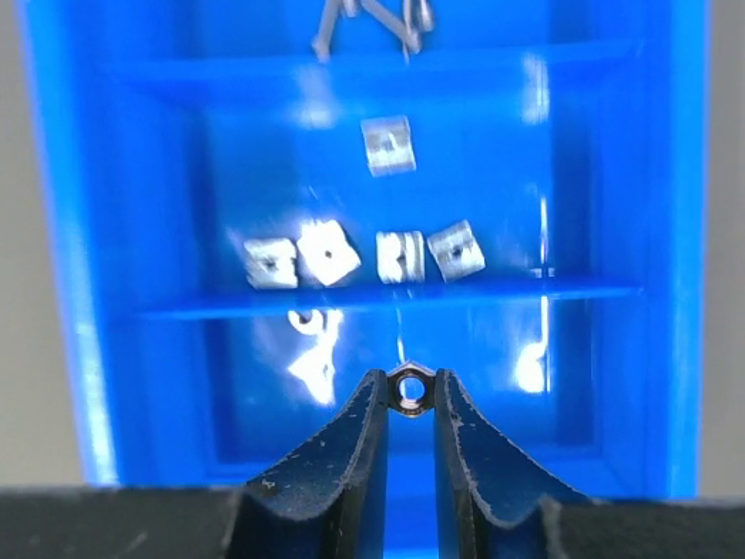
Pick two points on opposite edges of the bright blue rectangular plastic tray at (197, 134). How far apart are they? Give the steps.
Real size ≈ 19.9 cm
Edges: (51, 227), (701, 227)
Apparent size = 701 - 51 = 650 px
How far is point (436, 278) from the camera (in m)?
0.25
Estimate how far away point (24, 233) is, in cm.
25.1
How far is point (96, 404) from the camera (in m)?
0.18
